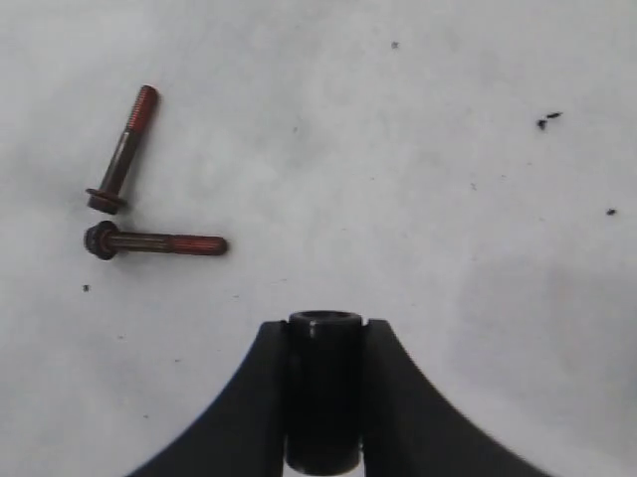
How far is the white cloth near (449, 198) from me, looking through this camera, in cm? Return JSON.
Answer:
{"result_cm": 21.5}
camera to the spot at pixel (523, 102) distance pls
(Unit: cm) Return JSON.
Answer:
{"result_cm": 21.4}
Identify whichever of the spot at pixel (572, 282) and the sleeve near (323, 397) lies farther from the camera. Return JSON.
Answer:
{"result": "spot at pixel (572, 282)"}
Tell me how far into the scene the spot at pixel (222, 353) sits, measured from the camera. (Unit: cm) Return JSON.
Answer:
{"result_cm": 23.2}
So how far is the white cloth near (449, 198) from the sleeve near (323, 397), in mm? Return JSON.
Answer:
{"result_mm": 135}
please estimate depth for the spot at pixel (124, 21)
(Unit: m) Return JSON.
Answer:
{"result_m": 0.289}
